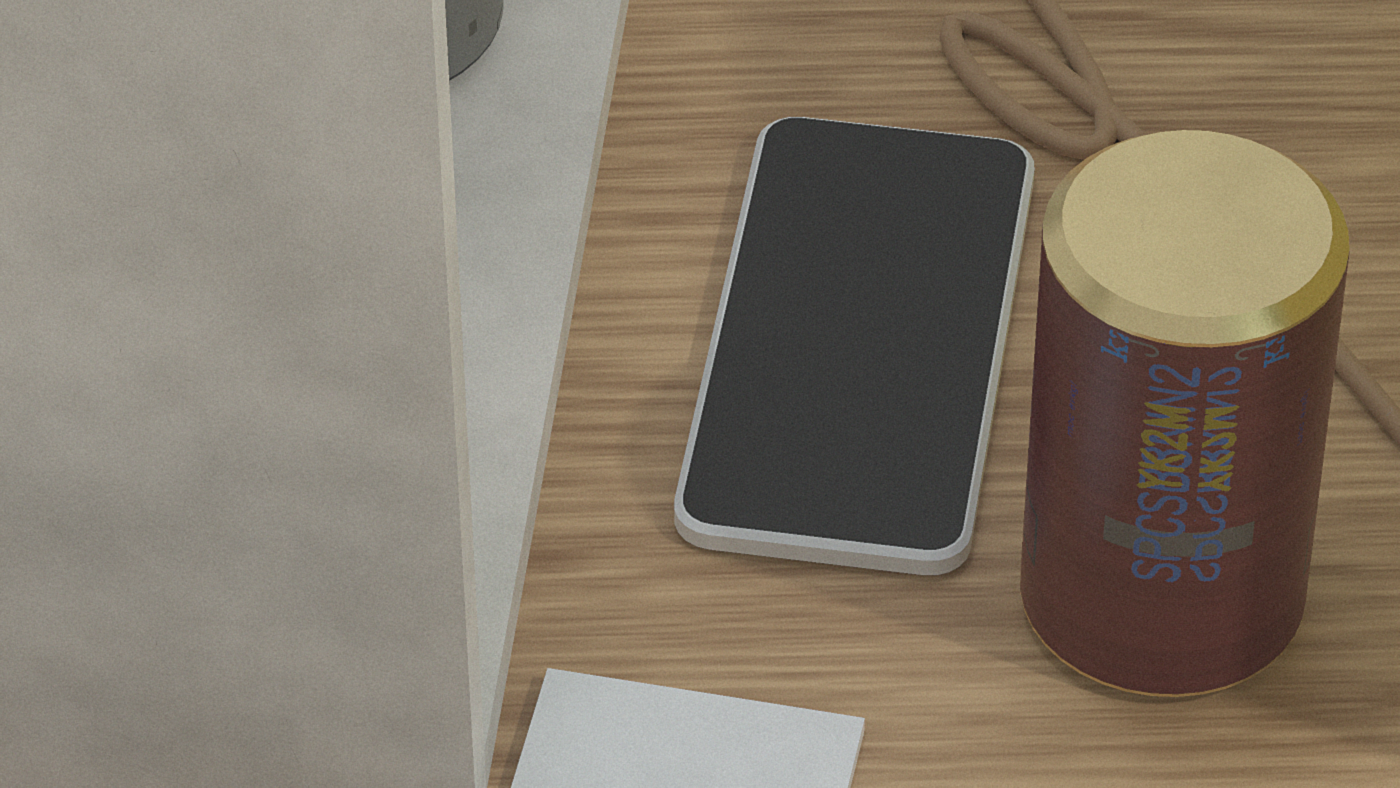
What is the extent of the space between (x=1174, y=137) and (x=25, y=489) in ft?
0.86

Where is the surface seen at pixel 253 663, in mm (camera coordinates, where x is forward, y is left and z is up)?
(1076, 96, -58)

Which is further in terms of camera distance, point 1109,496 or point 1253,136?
point 1253,136

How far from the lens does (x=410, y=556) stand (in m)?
1.05

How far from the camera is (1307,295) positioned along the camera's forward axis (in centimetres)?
106.3

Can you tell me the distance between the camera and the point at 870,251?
4.046 feet

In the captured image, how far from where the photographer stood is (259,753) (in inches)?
43.21

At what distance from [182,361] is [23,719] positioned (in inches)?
4.92

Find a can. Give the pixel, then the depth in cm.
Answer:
(1179, 409), 107.0 cm

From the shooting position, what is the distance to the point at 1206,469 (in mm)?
1084

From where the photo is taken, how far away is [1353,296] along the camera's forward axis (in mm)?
1233

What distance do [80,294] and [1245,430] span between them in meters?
0.26

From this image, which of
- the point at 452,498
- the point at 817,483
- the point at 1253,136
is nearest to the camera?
the point at 452,498

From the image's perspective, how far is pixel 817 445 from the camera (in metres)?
1.19

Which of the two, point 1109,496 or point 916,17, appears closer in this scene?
point 1109,496

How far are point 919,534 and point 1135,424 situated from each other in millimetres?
103

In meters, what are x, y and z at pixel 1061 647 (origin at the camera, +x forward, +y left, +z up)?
(1.142, -0.082, -0.058)

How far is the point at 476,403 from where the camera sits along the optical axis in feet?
3.90
